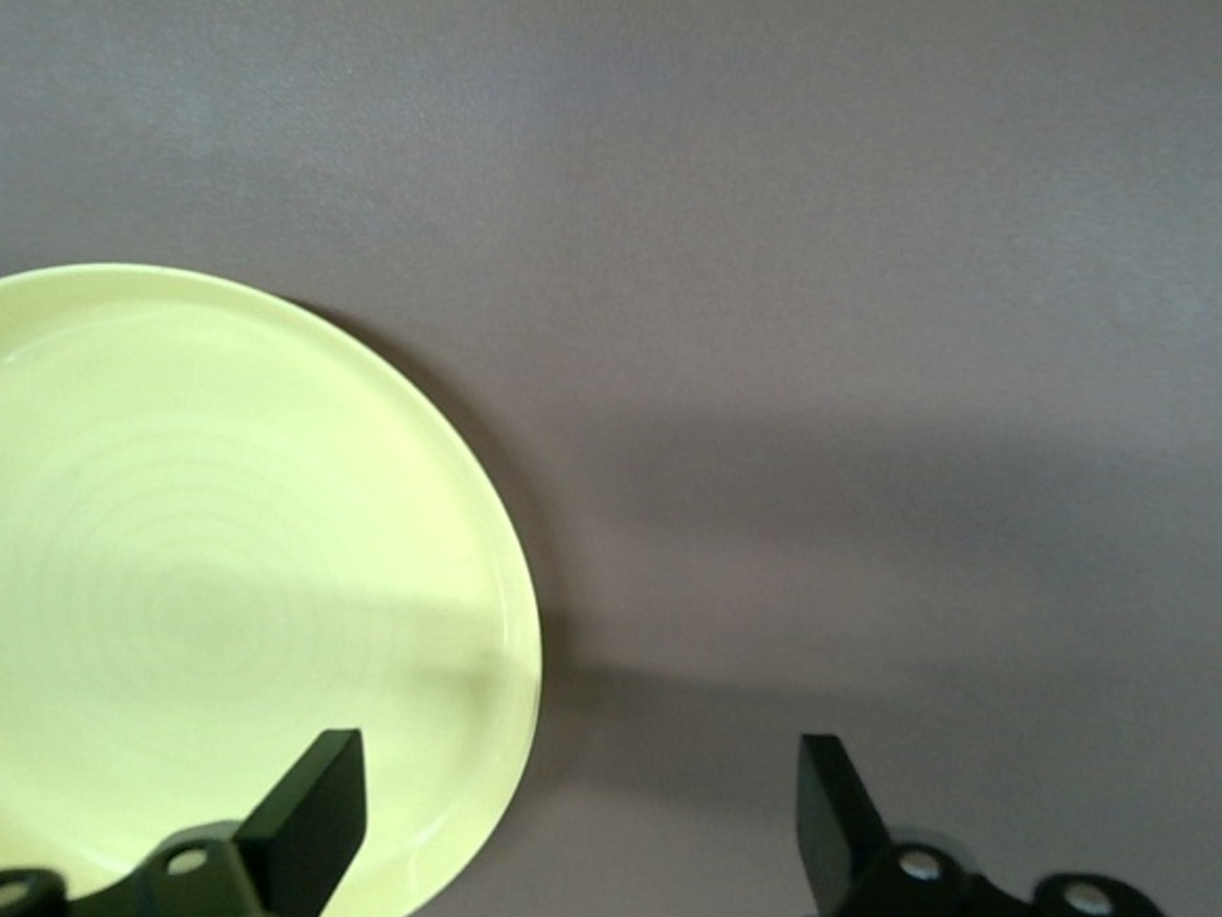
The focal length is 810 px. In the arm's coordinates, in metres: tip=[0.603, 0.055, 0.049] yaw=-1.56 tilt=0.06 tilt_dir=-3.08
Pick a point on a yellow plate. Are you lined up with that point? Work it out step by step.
Yellow plate: pixel (241, 551)
Going straight down, the gripper lands at: (600, 656)
Gap right in the image ≈ -0.091 m
Gap up in the image ≈ 0.030 m
Image right, in the arm's axes = (cos(yaw), sin(yaw)) = (cos(-1.56), sin(-1.56)) = (0.011, -1.000)
Image up, in the arm's axes = (-sin(yaw), cos(yaw)) = (1.000, 0.011)
Move = gap right × image right + gap up × image up = -0.091 × (0.011, -1.000) + 0.030 × (1.000, 0.011) = (0.029, 0.091) m
New position = tip + move = (0.603, 0.055) + (0.029, 0.091) = (0.632, 0.146) m
Length of the move = √(0.029² + 0.091²) = 0.096 m
Lined up (within 0.02 m)? 0.096 ≥ 0.02, so no
